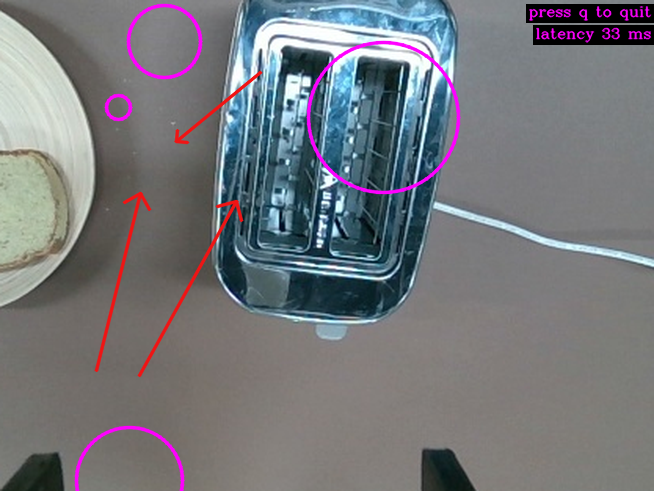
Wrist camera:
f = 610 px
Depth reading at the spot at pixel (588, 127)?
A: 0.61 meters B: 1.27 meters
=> A: 0.61 meters
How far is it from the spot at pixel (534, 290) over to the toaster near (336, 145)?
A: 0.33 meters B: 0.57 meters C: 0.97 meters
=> A: 0.33 meters
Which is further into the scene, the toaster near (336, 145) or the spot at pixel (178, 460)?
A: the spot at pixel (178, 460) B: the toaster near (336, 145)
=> A: the spot at pixel (178, 460)
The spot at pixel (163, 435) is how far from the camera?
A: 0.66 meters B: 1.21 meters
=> A: 0.66 meters
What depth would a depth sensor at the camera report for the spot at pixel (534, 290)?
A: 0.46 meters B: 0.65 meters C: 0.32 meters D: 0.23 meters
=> B: 0.65 meters
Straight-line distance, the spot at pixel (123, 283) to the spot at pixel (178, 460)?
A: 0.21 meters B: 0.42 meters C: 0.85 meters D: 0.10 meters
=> A: 0.21 meters
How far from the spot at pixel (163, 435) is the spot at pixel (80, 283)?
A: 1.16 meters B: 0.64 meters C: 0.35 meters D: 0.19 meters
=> D: 0.19 meters
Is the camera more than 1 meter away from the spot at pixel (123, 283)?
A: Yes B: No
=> B: No
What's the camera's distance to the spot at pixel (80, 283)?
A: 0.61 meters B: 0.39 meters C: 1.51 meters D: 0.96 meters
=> A: 0.61 meters
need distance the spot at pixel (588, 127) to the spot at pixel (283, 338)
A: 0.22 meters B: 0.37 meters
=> B: 0.37 meters
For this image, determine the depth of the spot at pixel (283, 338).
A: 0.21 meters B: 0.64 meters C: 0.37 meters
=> B: 0.64 meters
